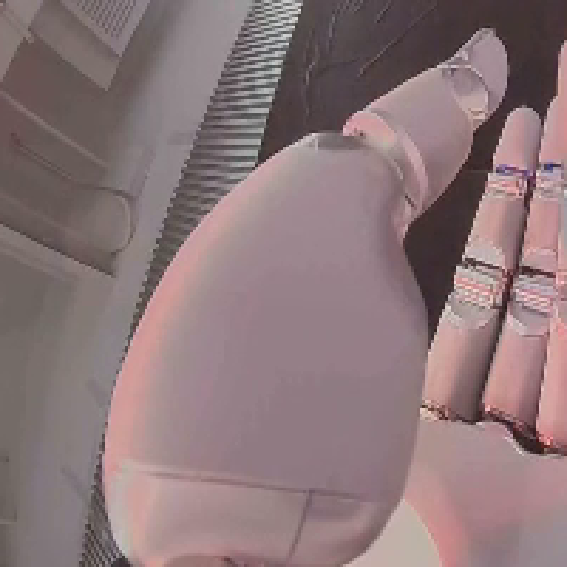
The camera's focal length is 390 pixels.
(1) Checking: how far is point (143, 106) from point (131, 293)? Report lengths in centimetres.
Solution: 68.5
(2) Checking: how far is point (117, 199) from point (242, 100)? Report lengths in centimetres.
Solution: 72.9
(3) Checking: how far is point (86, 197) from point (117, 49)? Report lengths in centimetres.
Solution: 58.8
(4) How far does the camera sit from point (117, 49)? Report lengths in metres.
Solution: 1.706
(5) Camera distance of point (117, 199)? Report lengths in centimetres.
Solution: 167.9
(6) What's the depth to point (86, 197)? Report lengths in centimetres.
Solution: 165.7
